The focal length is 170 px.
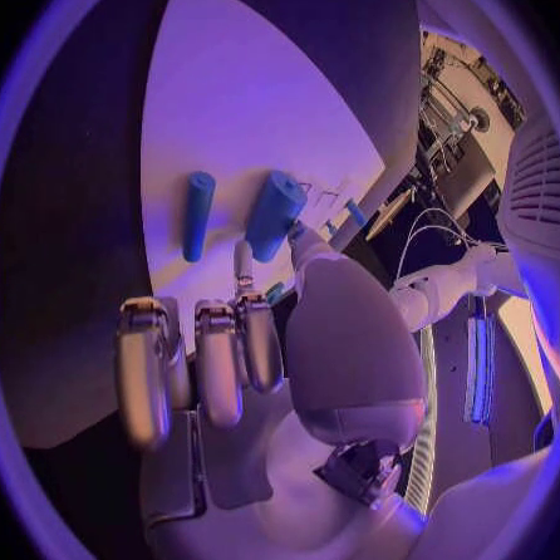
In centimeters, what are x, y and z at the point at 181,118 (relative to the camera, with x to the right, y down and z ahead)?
(-4.4, -5.8, 5.5)

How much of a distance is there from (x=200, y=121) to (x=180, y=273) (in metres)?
0.099

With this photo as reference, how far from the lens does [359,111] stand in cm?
11.9

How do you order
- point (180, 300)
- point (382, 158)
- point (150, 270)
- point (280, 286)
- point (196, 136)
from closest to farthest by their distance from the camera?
point (196, 136) < point (150, 270) < point (180, 300) < point (382, 158) < point (280, 286)

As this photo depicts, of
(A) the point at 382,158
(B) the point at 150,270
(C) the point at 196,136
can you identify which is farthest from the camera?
(A) the point at 382,158

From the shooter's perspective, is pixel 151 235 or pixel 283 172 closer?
pixel 151 235

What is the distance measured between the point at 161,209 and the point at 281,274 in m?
0.277

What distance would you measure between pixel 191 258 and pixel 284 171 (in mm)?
89

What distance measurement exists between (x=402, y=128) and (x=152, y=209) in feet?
1.139

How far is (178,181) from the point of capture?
7.7cm

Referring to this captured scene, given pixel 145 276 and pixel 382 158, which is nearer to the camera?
pixel 145 276

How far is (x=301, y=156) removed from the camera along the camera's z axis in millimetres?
125

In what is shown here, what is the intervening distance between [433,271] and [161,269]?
0.508 meters

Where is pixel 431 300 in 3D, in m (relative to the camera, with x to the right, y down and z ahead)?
(0.346, 0.037, 0.292)

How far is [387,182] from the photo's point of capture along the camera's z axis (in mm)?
394

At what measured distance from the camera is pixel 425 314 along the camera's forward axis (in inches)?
11.52

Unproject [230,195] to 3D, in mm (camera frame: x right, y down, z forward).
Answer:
(-35, -48, 110)

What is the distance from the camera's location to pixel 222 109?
0.212 ft

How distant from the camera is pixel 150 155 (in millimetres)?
56

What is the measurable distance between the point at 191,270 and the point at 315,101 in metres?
0.146

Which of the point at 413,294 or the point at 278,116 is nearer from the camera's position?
the point at 278,116

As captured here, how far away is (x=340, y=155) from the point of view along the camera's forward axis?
0.156m

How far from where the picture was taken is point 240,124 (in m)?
0.076
